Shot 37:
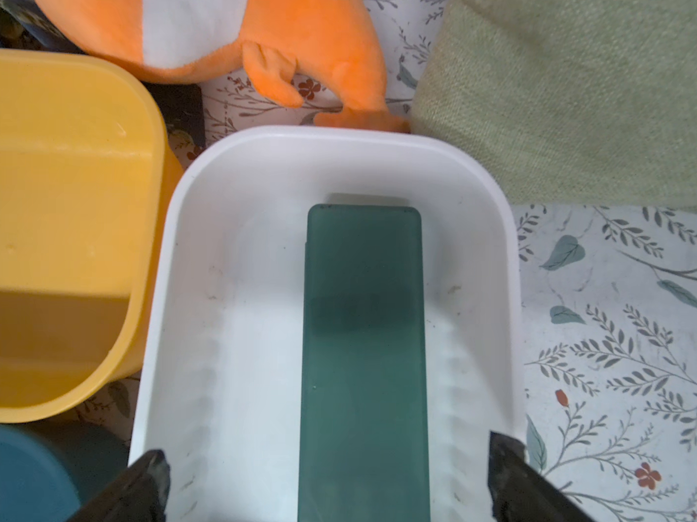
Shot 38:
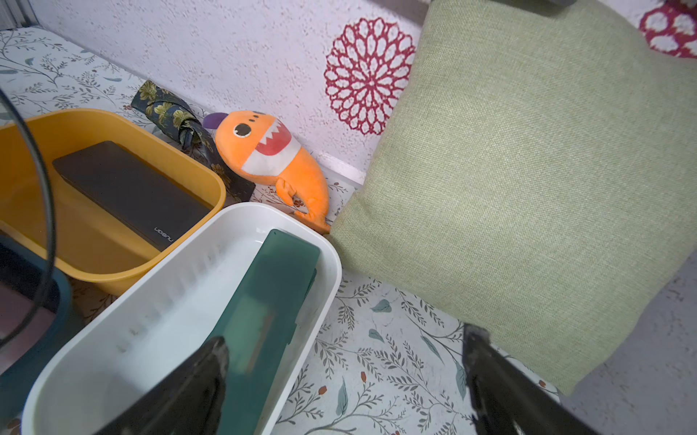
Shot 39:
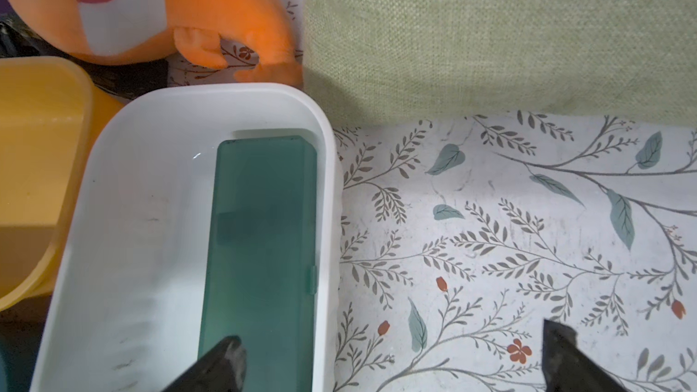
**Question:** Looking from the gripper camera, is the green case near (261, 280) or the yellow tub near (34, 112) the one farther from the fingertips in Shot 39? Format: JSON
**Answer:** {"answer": "yellow tub"}

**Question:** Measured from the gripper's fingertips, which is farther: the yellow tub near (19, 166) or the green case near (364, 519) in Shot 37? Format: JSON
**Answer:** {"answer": "yellow tub"}

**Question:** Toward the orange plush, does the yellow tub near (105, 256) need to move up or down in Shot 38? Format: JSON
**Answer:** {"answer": "up"}

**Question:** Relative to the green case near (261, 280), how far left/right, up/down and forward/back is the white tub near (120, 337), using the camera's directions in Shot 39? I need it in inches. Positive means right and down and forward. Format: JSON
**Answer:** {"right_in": -4.3, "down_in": 1.8, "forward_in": 0.8}

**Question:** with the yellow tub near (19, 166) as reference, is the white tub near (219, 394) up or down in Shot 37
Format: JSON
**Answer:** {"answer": "down"}

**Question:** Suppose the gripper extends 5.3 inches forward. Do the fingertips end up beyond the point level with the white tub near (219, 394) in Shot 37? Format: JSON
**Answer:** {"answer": true}

